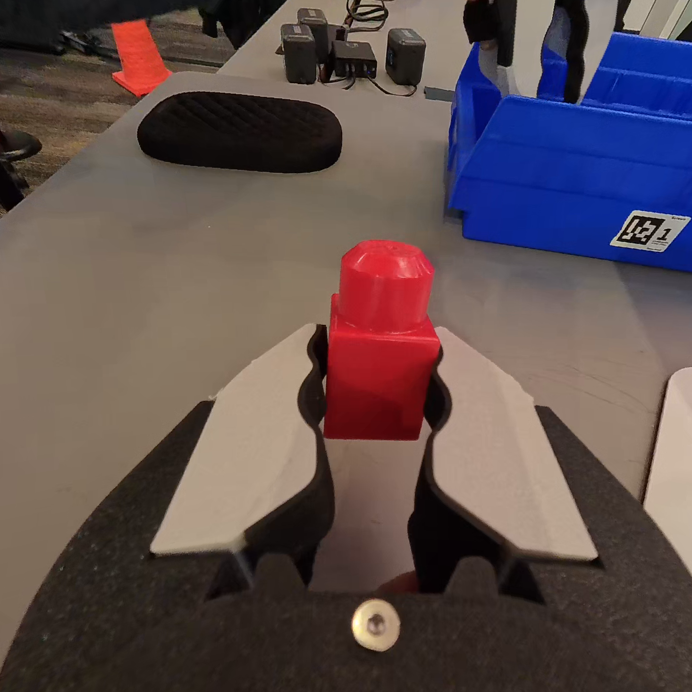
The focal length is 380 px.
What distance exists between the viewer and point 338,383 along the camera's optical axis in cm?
11.3

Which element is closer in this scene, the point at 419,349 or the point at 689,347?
the point at 419,349

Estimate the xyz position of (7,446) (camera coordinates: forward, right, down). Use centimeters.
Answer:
(18.6, -15.5, 4.7)

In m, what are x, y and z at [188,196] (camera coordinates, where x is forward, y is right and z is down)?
(0.330, -0.127, -0.122)

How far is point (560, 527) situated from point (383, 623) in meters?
0.035

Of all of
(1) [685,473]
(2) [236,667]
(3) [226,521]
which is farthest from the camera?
(1) [685,473]

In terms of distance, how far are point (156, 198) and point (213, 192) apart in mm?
44

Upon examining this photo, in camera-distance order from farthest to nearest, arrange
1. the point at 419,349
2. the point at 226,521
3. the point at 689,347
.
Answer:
the point at 689,347 > the point at 419,349 > the point at 226,521

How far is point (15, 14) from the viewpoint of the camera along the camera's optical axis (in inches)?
11.17

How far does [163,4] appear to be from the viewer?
306 mm

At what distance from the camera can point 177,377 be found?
21.3 centimetres

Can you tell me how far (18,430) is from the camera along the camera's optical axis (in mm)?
191

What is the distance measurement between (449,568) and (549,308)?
186 mm

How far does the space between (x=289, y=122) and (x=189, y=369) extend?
11.29 inches

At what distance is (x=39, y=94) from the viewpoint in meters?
2.269

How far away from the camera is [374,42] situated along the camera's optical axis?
82.4cm

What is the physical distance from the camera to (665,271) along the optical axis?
28.7cm

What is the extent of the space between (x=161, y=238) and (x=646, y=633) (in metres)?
0.321

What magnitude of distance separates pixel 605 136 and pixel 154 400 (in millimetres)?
296

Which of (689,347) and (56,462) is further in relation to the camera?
(689,347)

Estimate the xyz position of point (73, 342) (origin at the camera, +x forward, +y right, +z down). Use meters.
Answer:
(0.226, -0.151, -0.001)

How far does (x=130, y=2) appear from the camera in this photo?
0.297 metres

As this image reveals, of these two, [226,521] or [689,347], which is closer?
[226,521]
